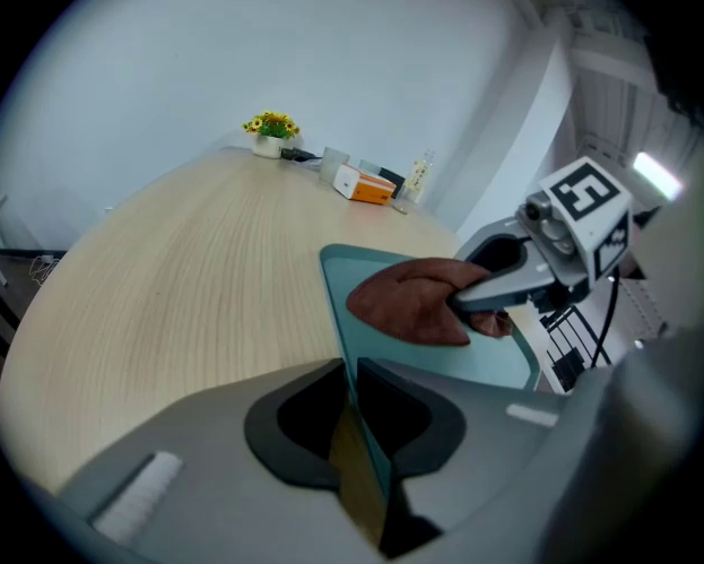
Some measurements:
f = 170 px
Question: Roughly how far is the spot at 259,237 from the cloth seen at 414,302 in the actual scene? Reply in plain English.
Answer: Straight-line distance, the spot at 259,237 to the cloth seen at 414,302: 18 cm.

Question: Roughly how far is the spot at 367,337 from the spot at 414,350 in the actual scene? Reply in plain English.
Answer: Straight-line distance, the spot at 367,337 to the spot at 414,350: 5 cm.

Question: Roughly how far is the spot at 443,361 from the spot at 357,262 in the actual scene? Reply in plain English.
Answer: Straight-line distance, the spot at 443,361 to the spot at 357,262: 15 cm.

